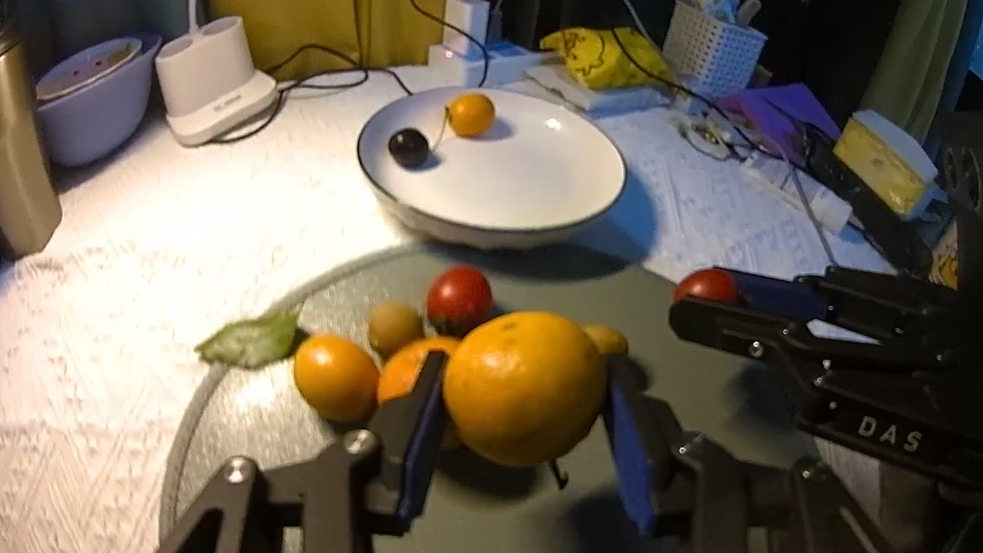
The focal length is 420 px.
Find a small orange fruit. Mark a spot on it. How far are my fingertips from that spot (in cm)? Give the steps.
Where the fingertips would meet: pixel (521, 368), depth ≈ 13.1 cm
Small orange fruit: pixel (472, 114), depth ≈ 29.4 cm
Forward = object depth - fingertip depth = 29.4 - 13.1 = 16.3 cm
Right of the fingertips ≈ -3.6 cm
Down from the fingertips ≈ -14.0 cm
Distance = √(forward² + right² + down²) = √(16.3² + (-3.6)² + (-14.0)²) = 21.8 cm
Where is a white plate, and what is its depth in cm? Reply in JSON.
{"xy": [560, 200], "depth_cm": 27.5}
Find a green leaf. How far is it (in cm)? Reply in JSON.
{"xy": [250, 341], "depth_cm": 16.3}
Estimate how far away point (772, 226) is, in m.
0.31
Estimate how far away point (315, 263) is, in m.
0.21
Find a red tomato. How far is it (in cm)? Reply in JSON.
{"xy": [458, 297], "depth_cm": 17.7}
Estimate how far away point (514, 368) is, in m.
0.09
